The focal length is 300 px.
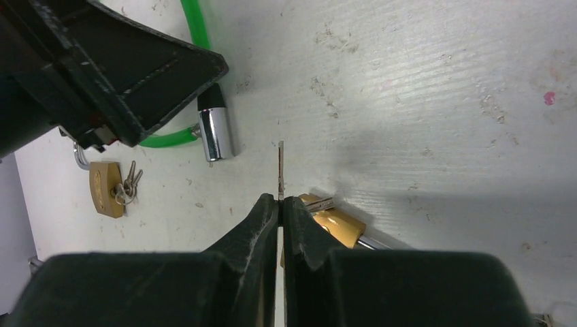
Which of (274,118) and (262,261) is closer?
(262,261)

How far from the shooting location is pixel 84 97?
0.469ft

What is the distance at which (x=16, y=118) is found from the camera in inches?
5.60

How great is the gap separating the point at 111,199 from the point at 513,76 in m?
0.383

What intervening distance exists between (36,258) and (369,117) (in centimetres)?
81.7

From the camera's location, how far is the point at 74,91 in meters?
0.142

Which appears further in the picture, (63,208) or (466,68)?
(63,208)

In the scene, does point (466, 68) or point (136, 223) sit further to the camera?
point (136, 223)

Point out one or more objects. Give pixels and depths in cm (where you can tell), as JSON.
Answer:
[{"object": "thin key", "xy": [280, 171]}, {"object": "brass padlock", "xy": [336, 225], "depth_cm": 17.5}]

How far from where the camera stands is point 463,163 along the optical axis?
0.144 m

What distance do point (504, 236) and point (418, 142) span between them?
0.059 meters

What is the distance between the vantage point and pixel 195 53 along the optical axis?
0.603ft

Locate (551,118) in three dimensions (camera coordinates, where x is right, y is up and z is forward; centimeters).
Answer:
(11.1, 1.8, 12.2)

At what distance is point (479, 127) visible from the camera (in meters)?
0.137

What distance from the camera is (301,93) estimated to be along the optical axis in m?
0.191

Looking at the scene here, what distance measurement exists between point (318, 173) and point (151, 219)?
0.741 feet

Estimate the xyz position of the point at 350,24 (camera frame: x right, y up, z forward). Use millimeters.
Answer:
(36, 78, 165)

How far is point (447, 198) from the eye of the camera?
0.492 ft
